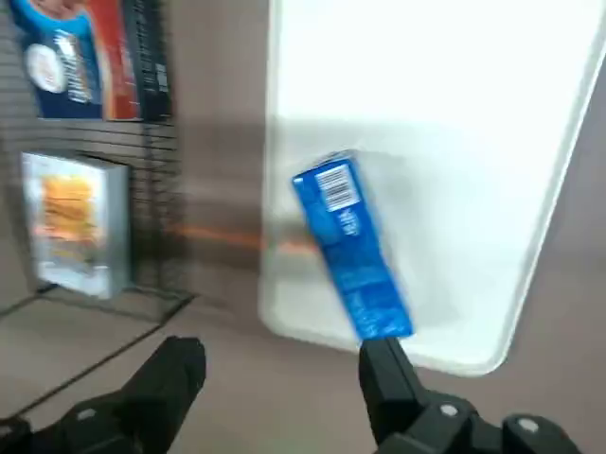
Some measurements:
| pixel <128, 191> distance to camera (meters) | 0.421 |
| pixel <566, 150>–pixel <180, 197> distance (meters) | 0.381 |
| pixel <26, 263> distance from viewpoint (meters) | 0.512 |
| deeper of pixel <19, 142> and pixel <528, 168> | pixel <19, 142> |
